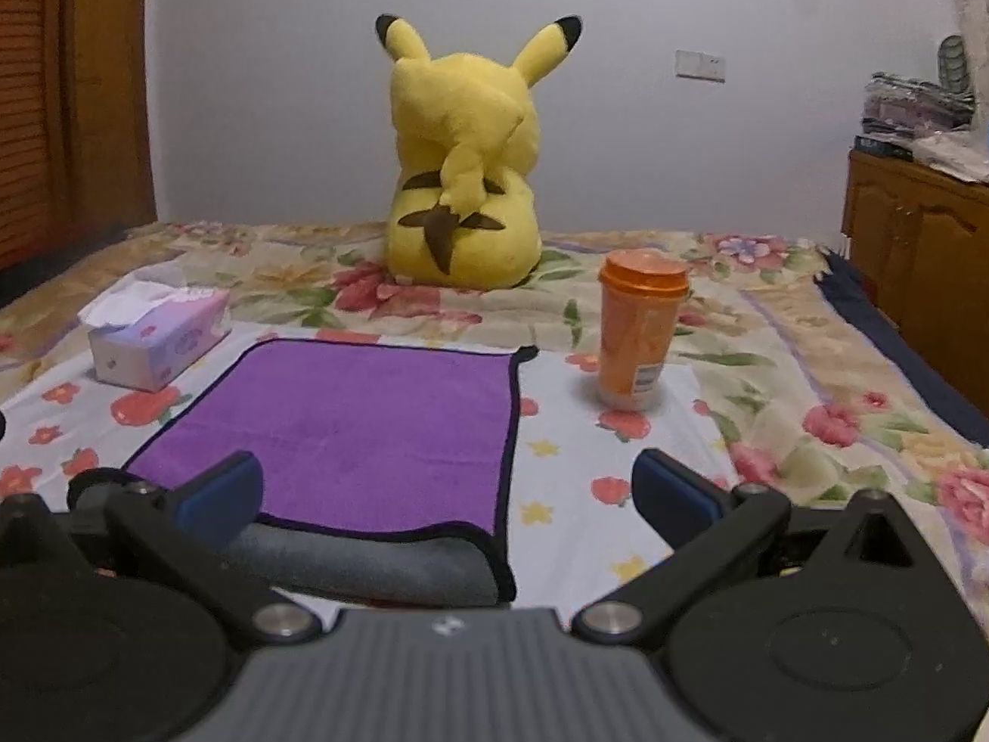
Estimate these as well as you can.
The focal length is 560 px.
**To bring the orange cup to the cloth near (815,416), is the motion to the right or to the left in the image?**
Right.

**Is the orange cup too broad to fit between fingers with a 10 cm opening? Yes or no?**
No.

